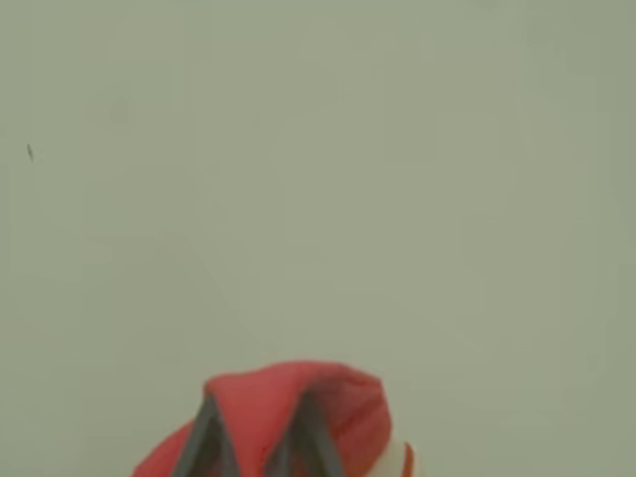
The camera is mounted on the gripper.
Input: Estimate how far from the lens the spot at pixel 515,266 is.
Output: 49.6 cm
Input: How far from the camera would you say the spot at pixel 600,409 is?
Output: 49.5 cm
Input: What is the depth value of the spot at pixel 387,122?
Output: 49.9 cm
